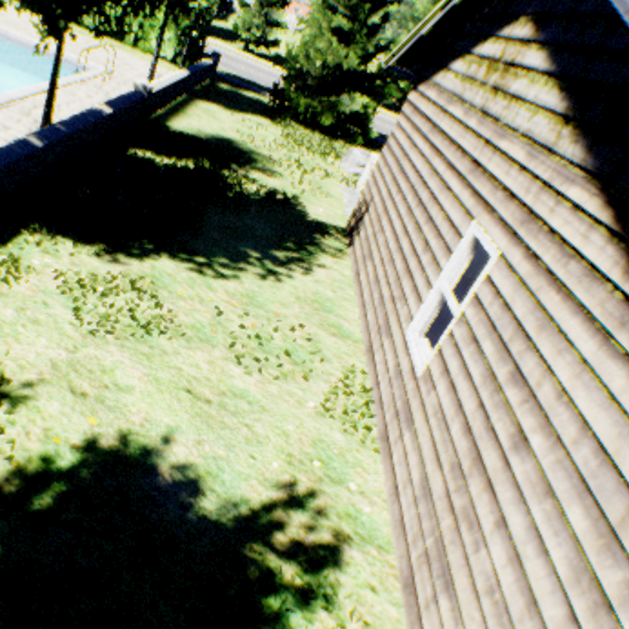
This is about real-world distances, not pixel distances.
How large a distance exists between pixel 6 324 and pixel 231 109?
57.3ft

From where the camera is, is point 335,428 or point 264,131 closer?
point 335,428

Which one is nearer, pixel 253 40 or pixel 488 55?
pixel 488 55

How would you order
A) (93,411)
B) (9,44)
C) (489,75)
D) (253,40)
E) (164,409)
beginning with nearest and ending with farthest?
(93,411) → (164,409) → (489,75) → (9,44) → (253,40)

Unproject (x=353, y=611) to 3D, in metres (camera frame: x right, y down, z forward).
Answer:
(0.29, 2.42, 4.73)

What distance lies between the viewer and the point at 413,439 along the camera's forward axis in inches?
244

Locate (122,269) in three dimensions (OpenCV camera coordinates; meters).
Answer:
(-2.75, -0.63, 7.99)

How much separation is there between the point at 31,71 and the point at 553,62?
17974 millimetres

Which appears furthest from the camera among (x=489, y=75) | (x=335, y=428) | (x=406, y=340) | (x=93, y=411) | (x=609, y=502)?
(x=489, y=75)

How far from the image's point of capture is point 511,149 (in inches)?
268

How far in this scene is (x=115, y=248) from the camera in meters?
8.32

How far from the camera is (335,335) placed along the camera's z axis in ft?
29.7

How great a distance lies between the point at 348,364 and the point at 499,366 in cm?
340

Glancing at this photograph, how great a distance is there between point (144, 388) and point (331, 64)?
64.3 ft

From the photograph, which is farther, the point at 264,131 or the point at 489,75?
the point at 264,131

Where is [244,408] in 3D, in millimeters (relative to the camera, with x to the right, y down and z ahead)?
(-816, 1066, 6489)

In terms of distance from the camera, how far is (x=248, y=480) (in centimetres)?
553

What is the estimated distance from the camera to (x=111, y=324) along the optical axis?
6.74 m

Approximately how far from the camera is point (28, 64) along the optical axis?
18.7 metres

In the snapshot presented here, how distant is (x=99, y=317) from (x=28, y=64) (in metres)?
16.4

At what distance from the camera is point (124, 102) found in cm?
1283

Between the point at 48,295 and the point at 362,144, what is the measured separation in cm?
2115

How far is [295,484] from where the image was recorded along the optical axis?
19.0ft
